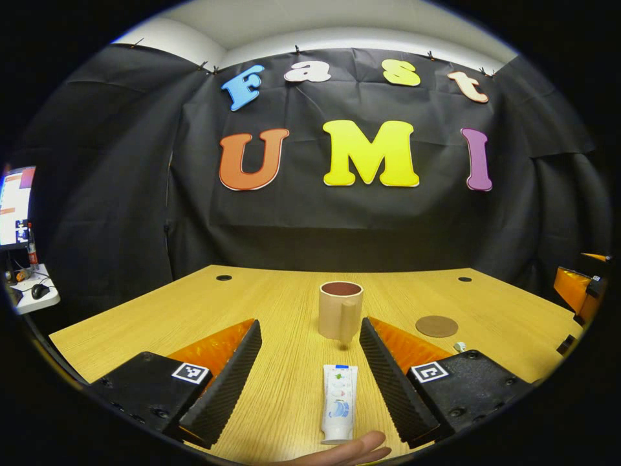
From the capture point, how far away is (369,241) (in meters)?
0.691

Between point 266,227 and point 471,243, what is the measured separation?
79.9 centimetres

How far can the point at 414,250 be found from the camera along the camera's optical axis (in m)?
0.678

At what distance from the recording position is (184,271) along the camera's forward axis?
2.412 feet

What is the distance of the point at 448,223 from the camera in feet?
2.127

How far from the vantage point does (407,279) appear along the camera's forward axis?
60.5 cm

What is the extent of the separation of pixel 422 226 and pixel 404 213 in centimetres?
9.3

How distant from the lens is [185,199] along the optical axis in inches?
27.94

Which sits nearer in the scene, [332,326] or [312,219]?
[332,326]

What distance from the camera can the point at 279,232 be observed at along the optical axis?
0.719 meters

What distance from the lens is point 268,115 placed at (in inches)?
28.03

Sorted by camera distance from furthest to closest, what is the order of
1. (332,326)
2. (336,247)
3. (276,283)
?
(336,247) → (276,283) → (332,326)

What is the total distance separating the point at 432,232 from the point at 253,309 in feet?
2.140

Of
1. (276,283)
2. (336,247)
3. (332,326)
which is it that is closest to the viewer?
(332,326)

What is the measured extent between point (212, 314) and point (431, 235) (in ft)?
2.413

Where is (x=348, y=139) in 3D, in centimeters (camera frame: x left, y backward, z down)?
(-13.4, -66.5, -38.1)

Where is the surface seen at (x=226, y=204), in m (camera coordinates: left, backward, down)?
(0.320, -0.732, -0.125)

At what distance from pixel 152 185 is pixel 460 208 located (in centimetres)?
117.0

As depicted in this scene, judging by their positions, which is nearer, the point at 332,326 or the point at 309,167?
the point at 332,326

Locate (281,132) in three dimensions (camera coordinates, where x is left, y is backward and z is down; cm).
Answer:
(11.2, -70.9, -44.1)

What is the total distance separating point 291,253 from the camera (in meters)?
0.725

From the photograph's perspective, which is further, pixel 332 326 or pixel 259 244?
pixel 259 244

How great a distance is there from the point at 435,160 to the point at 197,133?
3.100 feet
